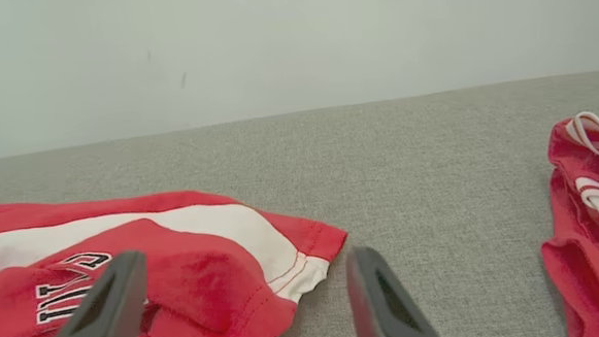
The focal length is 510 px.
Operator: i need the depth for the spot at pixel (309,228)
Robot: 25.7cm.
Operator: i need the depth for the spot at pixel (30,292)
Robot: 17.6cm.
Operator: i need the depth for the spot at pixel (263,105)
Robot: 63.7cm.
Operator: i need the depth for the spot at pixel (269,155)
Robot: 38.0cm.
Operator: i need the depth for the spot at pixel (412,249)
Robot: 26.2cm.
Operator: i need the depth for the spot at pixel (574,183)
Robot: 26.1cm.
